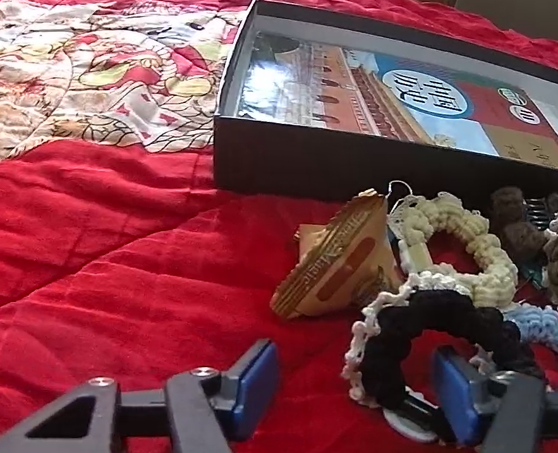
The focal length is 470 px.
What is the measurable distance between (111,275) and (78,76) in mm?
200

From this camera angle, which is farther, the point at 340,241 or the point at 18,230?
the point at 18,230

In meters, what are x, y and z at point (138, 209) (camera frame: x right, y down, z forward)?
(-0.068, -0.008, 0.221)

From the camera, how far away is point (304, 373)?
0.17m

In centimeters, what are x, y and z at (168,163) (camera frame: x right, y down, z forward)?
(-6.0, -3.3, 24.8)

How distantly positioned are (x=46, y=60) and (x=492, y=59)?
0.40 m

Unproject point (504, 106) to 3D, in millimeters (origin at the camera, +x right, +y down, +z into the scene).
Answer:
(194, -108, 370)

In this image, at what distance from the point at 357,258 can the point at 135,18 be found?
369 millimetres

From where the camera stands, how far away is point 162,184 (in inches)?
9.32

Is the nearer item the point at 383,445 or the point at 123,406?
the point at 123,406

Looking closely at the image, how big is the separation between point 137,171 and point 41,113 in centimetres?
10.3

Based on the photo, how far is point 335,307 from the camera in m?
0.18

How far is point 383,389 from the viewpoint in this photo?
14.3 cm

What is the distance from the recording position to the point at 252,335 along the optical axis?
0.18m

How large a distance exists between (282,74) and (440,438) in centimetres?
27.5

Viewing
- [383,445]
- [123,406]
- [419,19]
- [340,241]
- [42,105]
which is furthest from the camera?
[419,19]

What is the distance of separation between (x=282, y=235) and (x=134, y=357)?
91mm

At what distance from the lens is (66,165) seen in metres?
0.23

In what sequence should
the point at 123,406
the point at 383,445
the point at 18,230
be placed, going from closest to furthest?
1. the point at 123,406
2. the point at 383,445
3. the point at 18,230

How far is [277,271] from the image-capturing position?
20.3 centimetres

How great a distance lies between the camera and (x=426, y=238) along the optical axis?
0.21m

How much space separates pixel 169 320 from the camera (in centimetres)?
17.7

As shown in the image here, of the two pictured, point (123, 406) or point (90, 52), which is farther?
point (90, 52)
